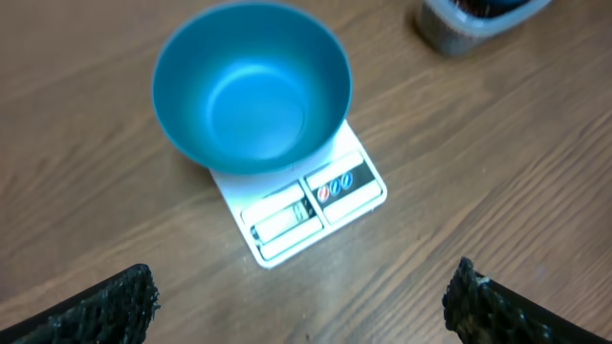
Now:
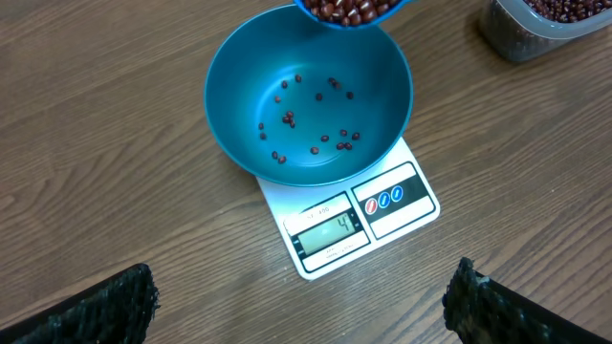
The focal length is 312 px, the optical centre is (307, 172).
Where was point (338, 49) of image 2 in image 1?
[284, 45]
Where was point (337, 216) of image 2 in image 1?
[291, 205]
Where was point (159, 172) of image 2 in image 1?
[110, 173]
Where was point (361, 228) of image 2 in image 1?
[315, 215]
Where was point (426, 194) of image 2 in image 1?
[374, 179]
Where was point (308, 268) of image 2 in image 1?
[266, 256]
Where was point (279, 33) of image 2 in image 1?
[225, 31]
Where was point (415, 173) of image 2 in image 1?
[362, 160]
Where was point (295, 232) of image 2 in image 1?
[252, 223]
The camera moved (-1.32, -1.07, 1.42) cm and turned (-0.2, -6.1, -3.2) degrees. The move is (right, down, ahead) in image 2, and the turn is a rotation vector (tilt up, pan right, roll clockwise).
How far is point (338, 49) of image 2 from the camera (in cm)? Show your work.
Match in image 1: (284, 45)
Lens distortion: small
Corrected for the turn = (284, 45) rotated by (0.2, 6.1, 3.2) degrees = (324, 44)
Disparity in x = 324 − 338 = -14 px
Pixels from centre = 324 − 307 = 17 px
Depth = (focal length × move right − pixels from centre × move ahead) / disparity = (312 × (-1.32) − 17 × 1.42) / (-14) = (-411.84 − 24.14) / (-14) = -435.98 / (-14) = 31.1 cm
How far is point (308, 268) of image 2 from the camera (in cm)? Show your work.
Match in image 1: (266, 256)
Lens distortion: small
Corrected for the turn = (266, 256) rotated by (0.2, 6.1, 3.2) degrees = (295, 253)
Disparity in y = 253 − 268 = -15 px
Pixels from centre = 253 − 172 = 81 px
Depth = (focal length × move down − pixels from centre × move ahead) / disparity = (312 × (-1.07) − 81 × 1.42) / (-15) = (-333.84 − 115.02) / (-15) = -448.86 / (-15) = 29.9 cm
